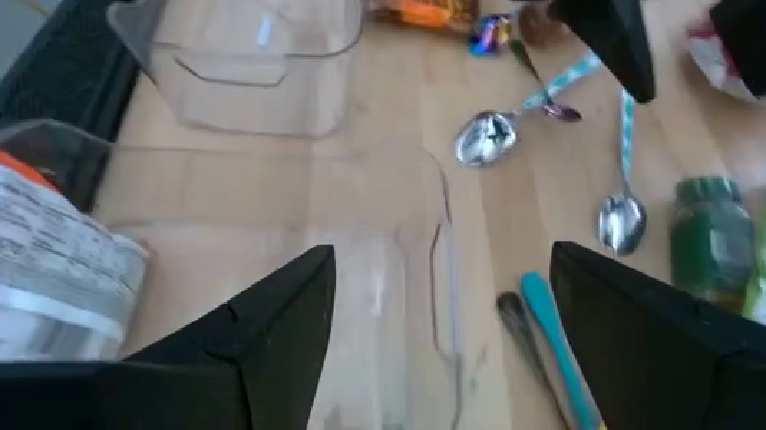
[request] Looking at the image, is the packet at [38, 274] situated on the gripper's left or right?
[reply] left
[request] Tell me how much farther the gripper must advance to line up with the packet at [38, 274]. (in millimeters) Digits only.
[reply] 99
